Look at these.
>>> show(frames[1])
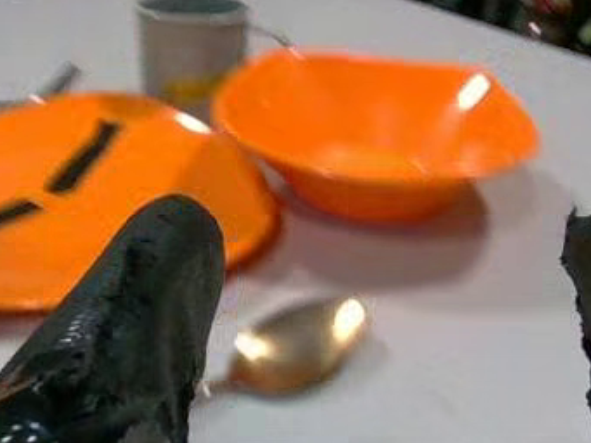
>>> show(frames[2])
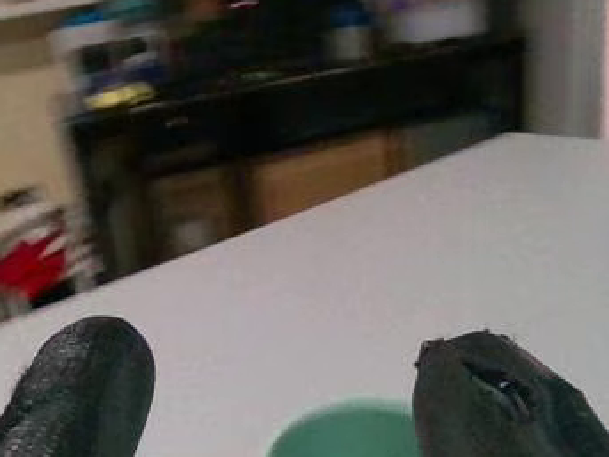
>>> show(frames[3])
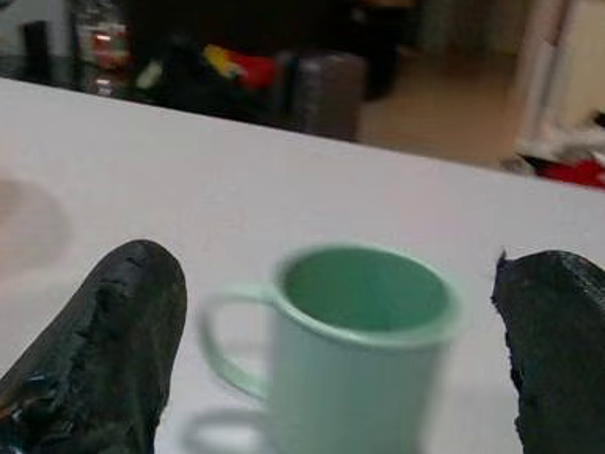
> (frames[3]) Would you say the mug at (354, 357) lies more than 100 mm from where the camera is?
yes
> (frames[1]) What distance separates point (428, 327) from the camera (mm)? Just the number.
322
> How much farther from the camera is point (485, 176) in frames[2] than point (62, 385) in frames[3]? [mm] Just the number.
831
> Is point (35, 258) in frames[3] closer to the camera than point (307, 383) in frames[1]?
no
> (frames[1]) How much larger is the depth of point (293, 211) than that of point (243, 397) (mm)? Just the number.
117
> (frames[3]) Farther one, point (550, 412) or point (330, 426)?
point (330, 426)
